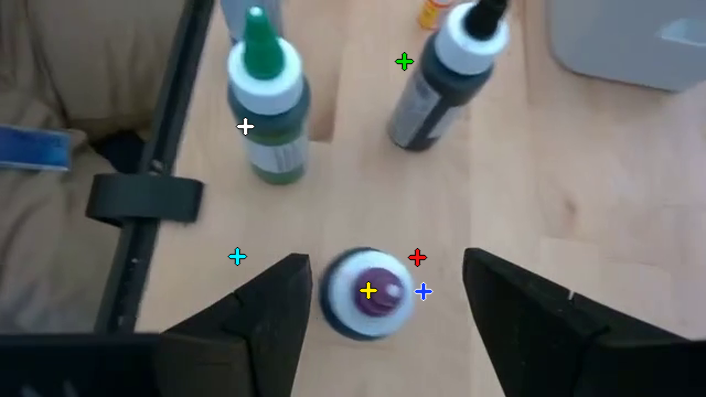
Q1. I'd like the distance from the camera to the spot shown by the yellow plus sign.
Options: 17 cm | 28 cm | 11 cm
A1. 11 cm

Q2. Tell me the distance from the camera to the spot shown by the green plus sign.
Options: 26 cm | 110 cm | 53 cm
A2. 26 cm

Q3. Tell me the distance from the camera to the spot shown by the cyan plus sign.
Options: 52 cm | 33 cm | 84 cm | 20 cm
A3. 20 cm

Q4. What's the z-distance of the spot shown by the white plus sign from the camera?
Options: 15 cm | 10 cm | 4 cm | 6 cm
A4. 15 cm

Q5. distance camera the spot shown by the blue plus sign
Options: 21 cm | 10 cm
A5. 21 cm

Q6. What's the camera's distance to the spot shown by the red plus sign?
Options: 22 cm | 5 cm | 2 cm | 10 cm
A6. 22 cm

